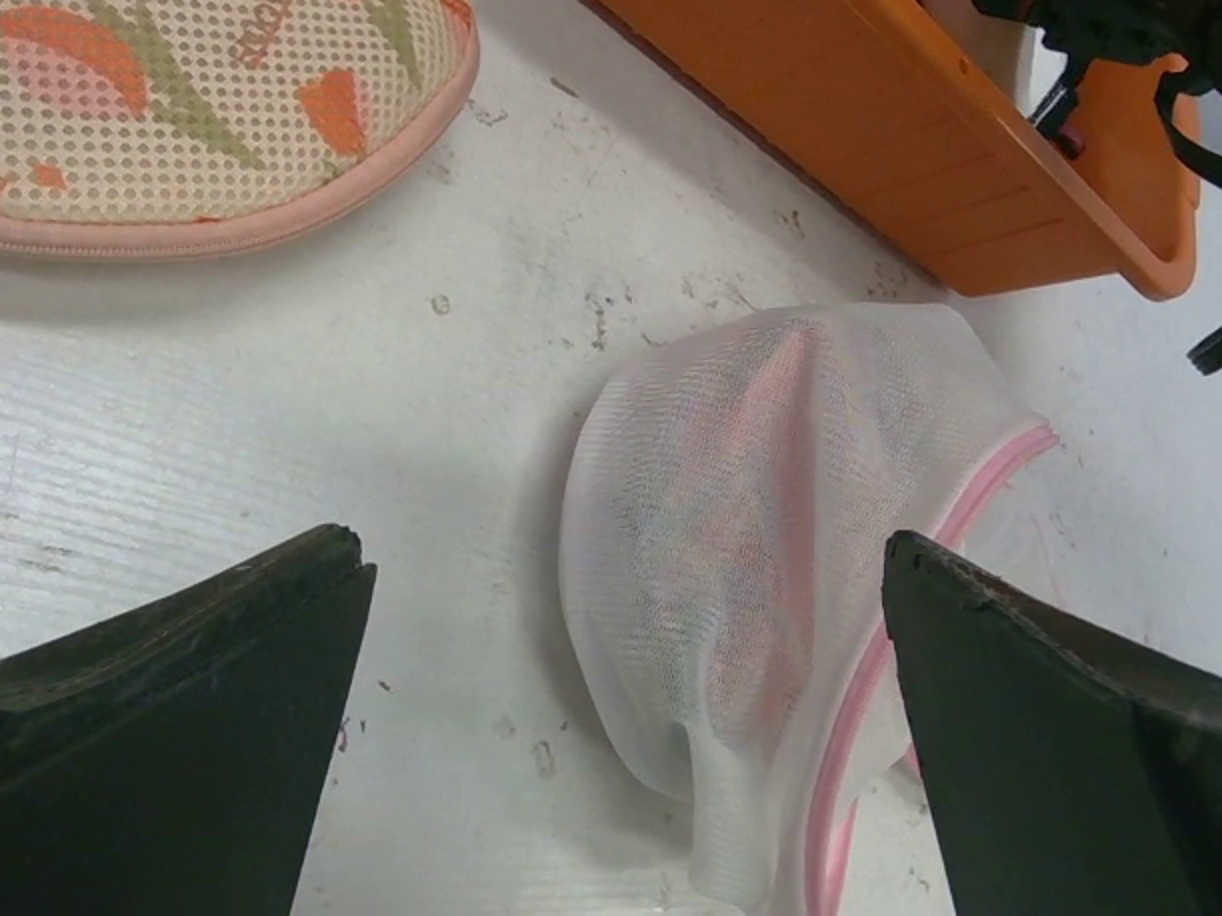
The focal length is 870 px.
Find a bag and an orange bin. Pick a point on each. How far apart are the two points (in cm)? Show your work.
Bag: pixel (821, 427), depth ~ 23.8 cm
Orange bin: pixel (799, 35), depth ~ 31.2 cm
Difference in the image plane ~ 14.4 cm
Depth difference = 31.2 - 23.8 = 7.4 cm
Straight-line distance = sqrt(difference in the image plane**2 + depth difference**2) = sqrt(14.4**2 + 7.4**2) = 16.2 cm
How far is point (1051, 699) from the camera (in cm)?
8.5
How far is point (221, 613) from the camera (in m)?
0.100
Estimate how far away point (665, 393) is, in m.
0.259
